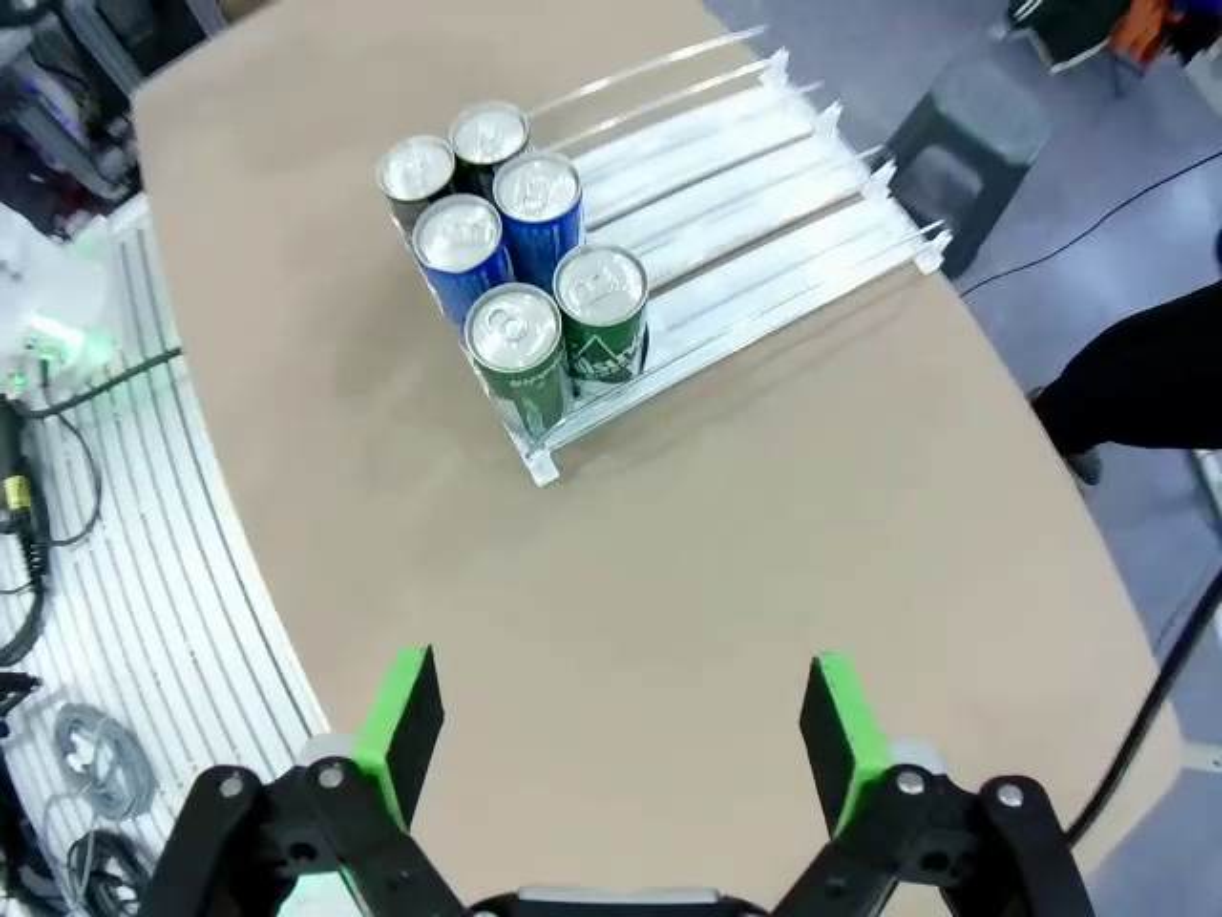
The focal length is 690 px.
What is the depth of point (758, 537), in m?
0.473
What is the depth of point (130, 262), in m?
0.691
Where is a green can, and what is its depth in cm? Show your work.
Pixel: (516, 333)
Edge pixels: (484, 378), (562, 340)
Size in the image = √((562 - 484)² + (378 - 340)²) = 87 px
Physical size ≈ 4.7 cm
Depth = focal length · physical size / size in the image = 690 · 4.7 / 87 = 37.3 cm
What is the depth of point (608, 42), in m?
0.573
